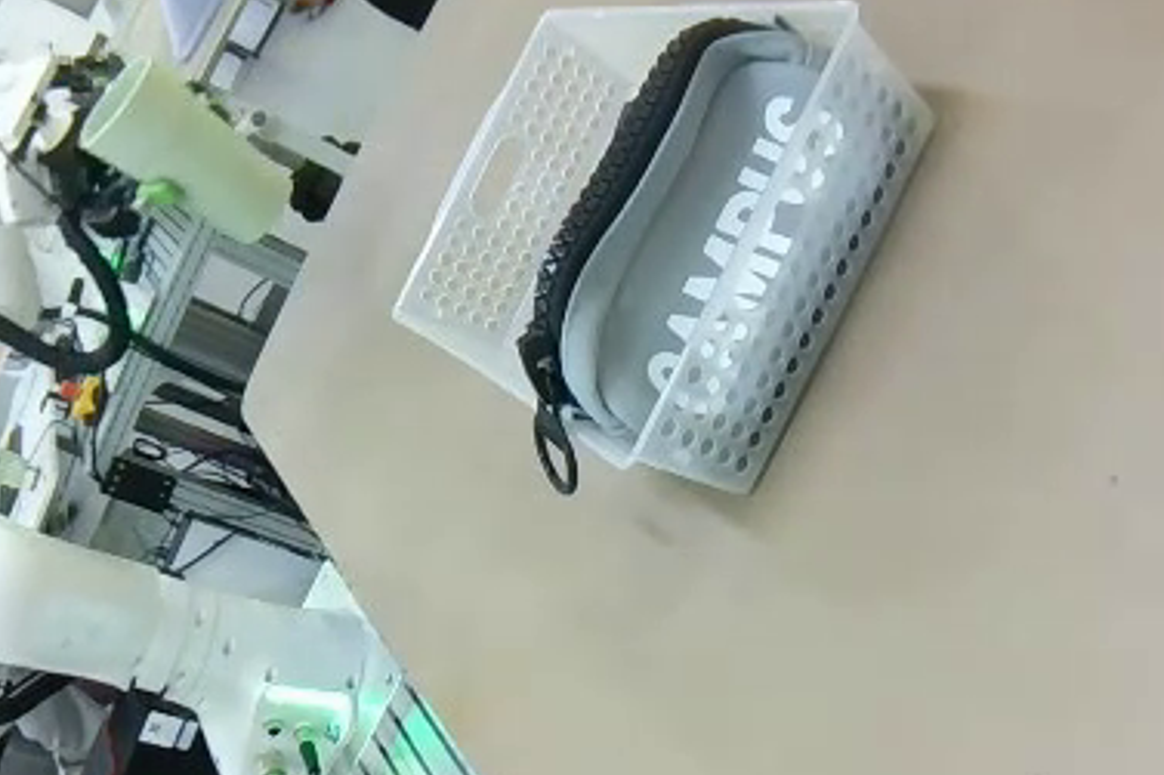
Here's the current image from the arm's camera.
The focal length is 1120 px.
Input: The cup at pixel x=180, y=140 width?
1. 14 centimeters
2. 5 centimeters
3. 9 centimeters
4. 3 centimeters
Output: 3
Input: please estimate depth for the basket at pixel x=563, y=140
1. 135 centimeters
2. 67 centimeters
Output: 2
